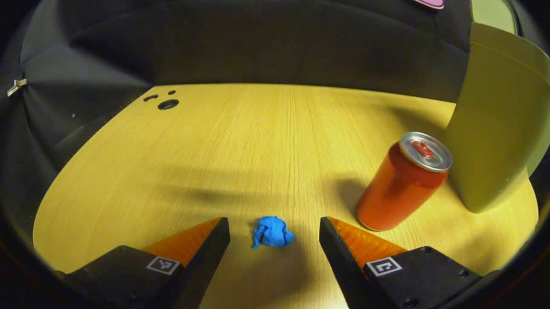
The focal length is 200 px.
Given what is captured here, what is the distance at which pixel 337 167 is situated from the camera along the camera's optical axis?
264 mm

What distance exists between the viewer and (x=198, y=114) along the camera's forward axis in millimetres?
362

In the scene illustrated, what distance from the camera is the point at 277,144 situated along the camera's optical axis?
0.30 metres

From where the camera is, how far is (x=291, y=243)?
18.1 centimetres

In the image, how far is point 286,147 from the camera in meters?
0.29

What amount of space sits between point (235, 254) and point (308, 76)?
0.44 metres

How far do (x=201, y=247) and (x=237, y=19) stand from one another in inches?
16.86

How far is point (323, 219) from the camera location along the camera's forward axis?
149 mm

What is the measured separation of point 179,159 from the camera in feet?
0.87

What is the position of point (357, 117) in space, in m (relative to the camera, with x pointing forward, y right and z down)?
(0.367, 0.170, -0.084)

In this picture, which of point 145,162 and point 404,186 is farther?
point 145,162

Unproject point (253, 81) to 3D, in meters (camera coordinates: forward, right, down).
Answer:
(0.452, -0.053, -0.207)

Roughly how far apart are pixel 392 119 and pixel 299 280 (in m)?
0.39

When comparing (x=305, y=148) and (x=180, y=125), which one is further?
(x=180, y=125)

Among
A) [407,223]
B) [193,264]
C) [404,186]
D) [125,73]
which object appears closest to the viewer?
[193,264]

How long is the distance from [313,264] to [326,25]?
1.499 ft

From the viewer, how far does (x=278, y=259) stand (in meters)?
0.17

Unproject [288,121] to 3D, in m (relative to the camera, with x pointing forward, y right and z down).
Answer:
(0.350, 0.026, -0.070)

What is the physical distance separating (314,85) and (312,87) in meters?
0.01

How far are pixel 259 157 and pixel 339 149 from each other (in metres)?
0.13

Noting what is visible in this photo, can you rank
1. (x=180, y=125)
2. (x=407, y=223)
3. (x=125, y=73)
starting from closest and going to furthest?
(x=407, y=223) < (x=180, y=125) < (x=125, y=73)

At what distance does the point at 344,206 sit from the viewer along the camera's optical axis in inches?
8.46

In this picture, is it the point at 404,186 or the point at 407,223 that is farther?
the point at 407,223
